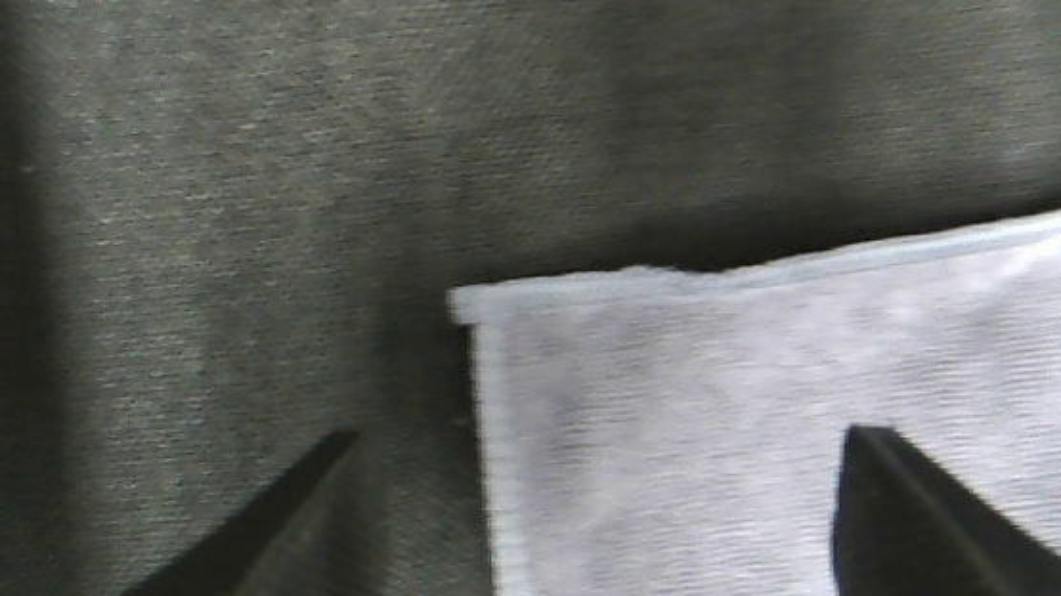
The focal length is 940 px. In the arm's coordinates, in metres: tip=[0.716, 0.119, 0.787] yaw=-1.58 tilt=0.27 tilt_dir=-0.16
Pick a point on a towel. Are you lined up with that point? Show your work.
Towel: pixel (664, 409)
Spot straight below the gripper: (589, 387)
Error right in the image ≈ 0.014 m
Error up in the image ≈ -0.004 m
Image right, in the arm's axes = (cos(yaw), sin(yaw)) = (cos(-1.58), sin(-1.58)) = (-0.009, -1.000)
Image up, in the arm's axes = (-sin(yaw), cos(yaw)) = (1.000, -0.009)
Move = error right * image right + error up * image up = 0.014 * (-0.009, -1.000) + (-0.004) * (1.000, -0.009) = (-0.004, -0.014) m
Target = tip + move = (0.716, 0.119) + (-0.004, -0.014) = (0.712, 0.105) m
Distance to move = sqrt((-0.004)^2 + (-0.014)^2) = 0.015 m
Lined up (within 0.02 m)? 0.015 < 0.02, so yes
